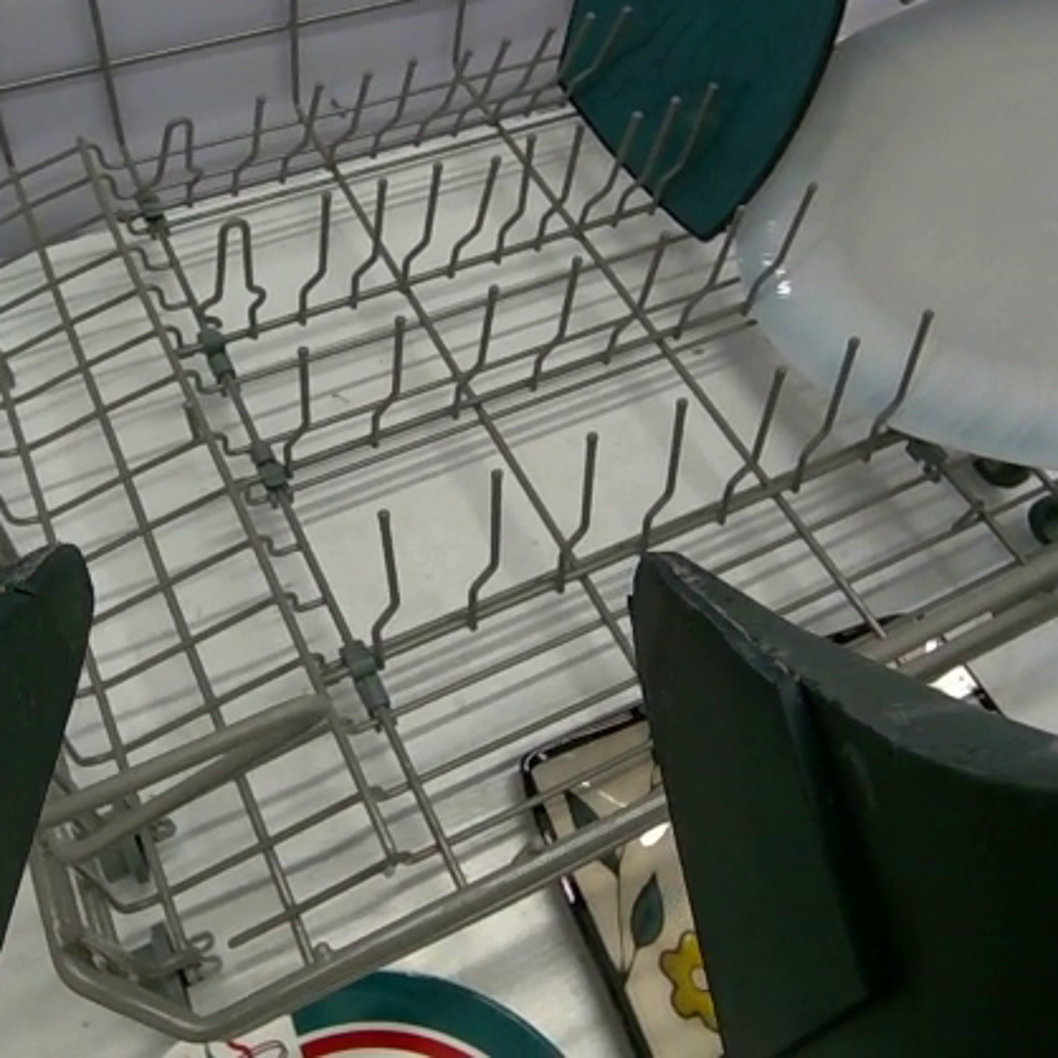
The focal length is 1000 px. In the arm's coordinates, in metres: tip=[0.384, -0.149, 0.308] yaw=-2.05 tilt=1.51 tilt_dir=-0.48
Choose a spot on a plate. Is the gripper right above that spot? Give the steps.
Plate: pixel (1008, 145)
Where the gripper would land: (333, 941)
Error right in the image ≈ 0.263 m
Error up in the image ≈ 0.271 m
Image right, in the arm's axes = (cos(yaw), sin(yaw)) = (cos(-2.05), sin(-2.05)) = (-0.461, -0.887)
Image up, in the arm's axes = (-sin(yaw), cos(yaw)) = (0.887, -0.461)
Move = error right × image right + error up × image up = 0.263 × (-0.461, -0.887) + 0.271 × (0.887, -0.461) = (0.119, -0.358) m
Target = tip + move = (0.384, -0.149) + (0.119, -0.358) = (0.503, -0.507) m
Distance to move = √(0.119² + (-0.358)²) = 0.377 m
Lined up (within 0.02 m)? 0.377 ≥ 0.02, so no
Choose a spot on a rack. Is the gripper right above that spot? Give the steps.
Rack: pixel (363, 373)
Where the gripper would land: (333, 941)
Error right in the image ≈ 0.003 m
Error up in the image ≈ 0.279 m
Image right, in the arm's axes = (cos(yaw), sin(yaw)) = (cos(-2.05), sin(-2.05)) = (-0.461, -0.887)
Image up, in the arm's axes = (-sin(yaw), cos(yaw)) = (0.887, -0.461)
Move = error right × image right + error up × image up = 0.003 × (-0.461, -0.887) + 0.279 × (0.887, -0.461) = (0.246, -0.131) m
Target = tip + move = (0.384, -0.149) + (0.246, -0.131) = (0.630, -0.280) m
Distance to move = √(0.246² + (-0.131)²) = 0.279 m
Lined up (within 0.02 m)? 0.279 ≥ 0.02, so no
